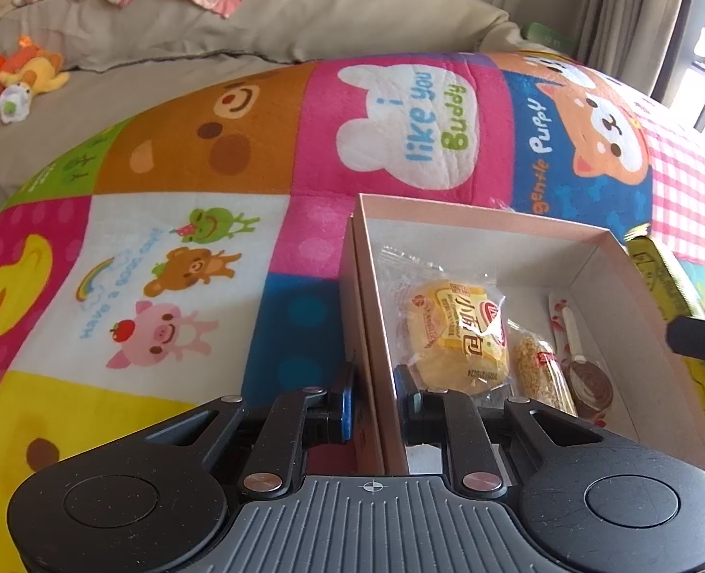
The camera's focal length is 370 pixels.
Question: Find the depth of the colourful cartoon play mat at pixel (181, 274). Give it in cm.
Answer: 24.1 centimeters.

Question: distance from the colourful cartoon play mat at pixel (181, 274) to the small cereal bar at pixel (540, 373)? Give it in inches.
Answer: 9.2 inches.

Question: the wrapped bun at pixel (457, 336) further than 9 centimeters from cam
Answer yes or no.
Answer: Yes.

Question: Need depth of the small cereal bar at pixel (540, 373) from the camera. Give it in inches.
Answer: 6.9 inches.

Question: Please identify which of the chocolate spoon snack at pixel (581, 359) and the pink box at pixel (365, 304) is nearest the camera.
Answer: The pink box.

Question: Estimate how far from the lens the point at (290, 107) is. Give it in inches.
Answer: 11.8 inches.

